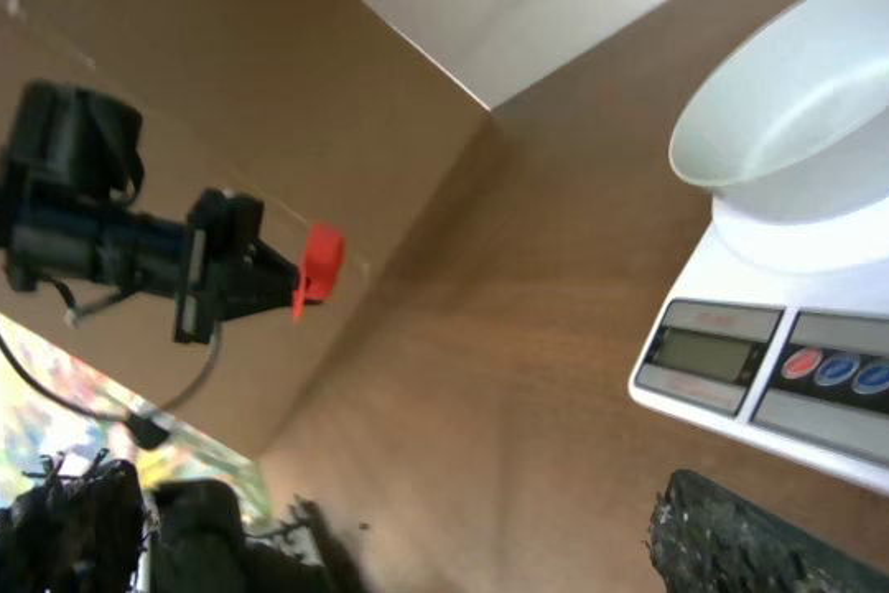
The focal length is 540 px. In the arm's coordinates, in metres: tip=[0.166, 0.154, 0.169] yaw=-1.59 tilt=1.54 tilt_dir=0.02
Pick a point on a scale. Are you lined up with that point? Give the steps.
Scale: pixel (791, 356)
Where the gripper would land if lowered straight down: below the picture
Gap right in the picture ≈ 0.062 m
Gap up in the picture ≈ 0.126 m
Picture right, in the arm's axes = (cos(yaw), sin(yaw)) = (cos(-1.59), sin(-1.59)) = (-0.019, -1.000)
Picture up, in the arm's axes = (-sin(yaw), cos(yaw)) = (1.000, -0.019)
Move = gap right · picture right + gap up · picture up = 0.062 · (-0.019, -1.000) + 0.126 · (1.000, -0.019) = (0.125, -0.064) m
Target = tip + move = (0.166, 0.154) + (0.125, -0.064) = (0.291, 0.090) m
Length of the move = √(0.125² + (-0.064)²) = 0.140 m
Lined up (within 0.02 m)? 0.140 ≥ 0.02, so no
